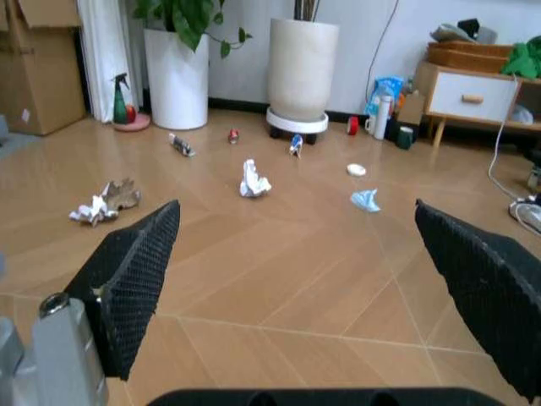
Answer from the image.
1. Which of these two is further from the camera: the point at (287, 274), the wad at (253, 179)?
The wad at (253, 179).
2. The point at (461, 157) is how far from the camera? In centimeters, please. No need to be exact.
174 centimeters.
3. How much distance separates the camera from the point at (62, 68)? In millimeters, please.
1458 millimeters.
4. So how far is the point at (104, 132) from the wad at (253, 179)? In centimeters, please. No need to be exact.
97 centimeters.
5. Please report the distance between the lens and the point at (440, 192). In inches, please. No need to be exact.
52 inches.
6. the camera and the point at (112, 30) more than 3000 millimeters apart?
Nope.
